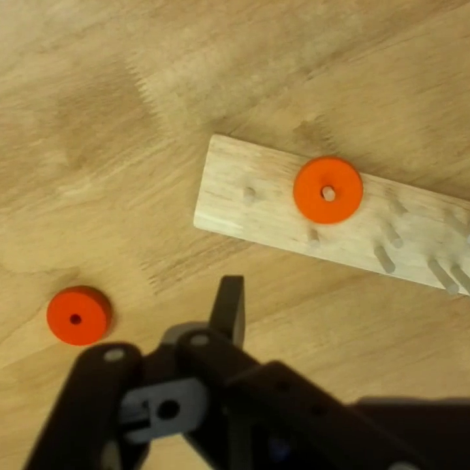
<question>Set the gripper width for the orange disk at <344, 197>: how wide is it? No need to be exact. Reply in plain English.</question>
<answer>The orange disk at <344, 197> is approximately 4 cm in width.</answer>
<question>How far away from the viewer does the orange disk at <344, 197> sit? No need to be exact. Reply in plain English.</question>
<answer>Looking through the camera, the orange disk at <344, 197> is about 26 cm away.</answer>
